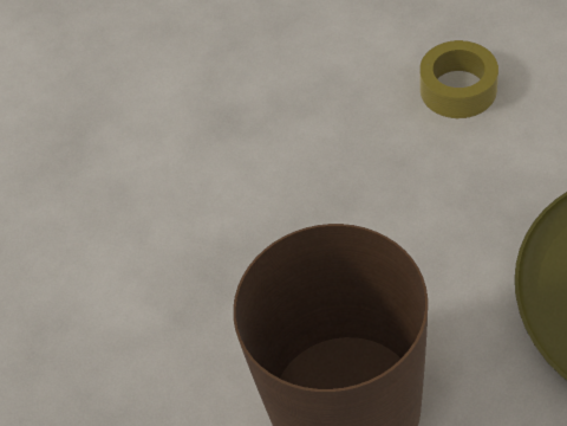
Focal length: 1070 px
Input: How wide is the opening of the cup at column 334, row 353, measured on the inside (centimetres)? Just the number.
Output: 8.3
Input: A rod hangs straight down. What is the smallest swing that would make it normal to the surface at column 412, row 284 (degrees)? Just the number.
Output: 88
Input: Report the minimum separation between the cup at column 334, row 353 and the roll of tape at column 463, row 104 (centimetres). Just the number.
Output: 16.3
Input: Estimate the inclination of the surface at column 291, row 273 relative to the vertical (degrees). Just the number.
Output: 2
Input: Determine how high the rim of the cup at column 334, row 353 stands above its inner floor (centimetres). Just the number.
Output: 9.6
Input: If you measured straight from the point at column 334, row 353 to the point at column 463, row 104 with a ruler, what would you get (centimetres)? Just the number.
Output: 18.1
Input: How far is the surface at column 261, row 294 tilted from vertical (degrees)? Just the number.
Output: 2
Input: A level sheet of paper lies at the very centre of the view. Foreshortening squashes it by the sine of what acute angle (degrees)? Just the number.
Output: 53
